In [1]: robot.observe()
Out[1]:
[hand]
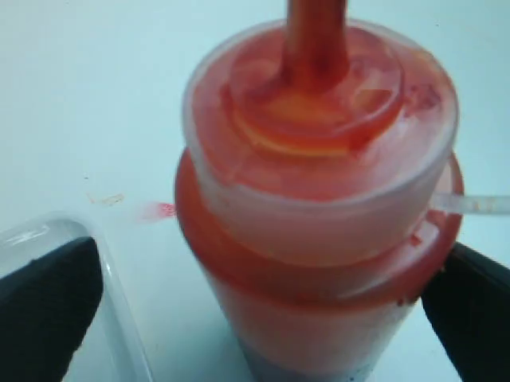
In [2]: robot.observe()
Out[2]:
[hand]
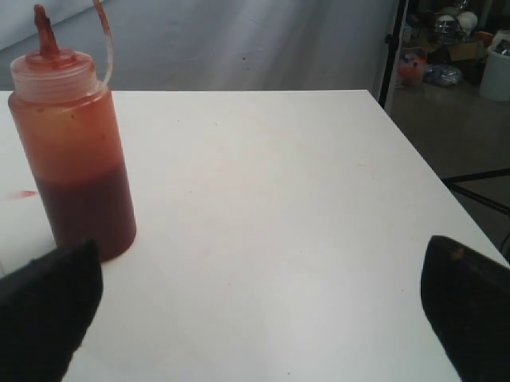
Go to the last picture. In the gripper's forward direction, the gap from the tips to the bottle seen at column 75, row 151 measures 6.9 in.
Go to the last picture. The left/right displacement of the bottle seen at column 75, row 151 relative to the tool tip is 5.1 in left.
